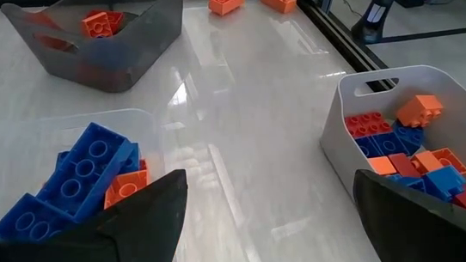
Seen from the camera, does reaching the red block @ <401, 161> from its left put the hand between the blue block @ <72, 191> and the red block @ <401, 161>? yes
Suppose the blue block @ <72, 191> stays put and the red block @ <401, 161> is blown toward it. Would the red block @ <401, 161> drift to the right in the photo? no
